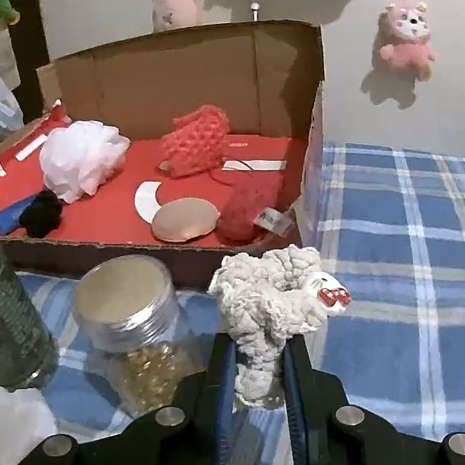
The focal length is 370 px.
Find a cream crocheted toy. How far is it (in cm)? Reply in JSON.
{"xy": [277, 296], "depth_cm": 12.2}
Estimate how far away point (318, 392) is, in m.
0.091
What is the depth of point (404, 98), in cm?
111.7
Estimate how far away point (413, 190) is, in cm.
31.6
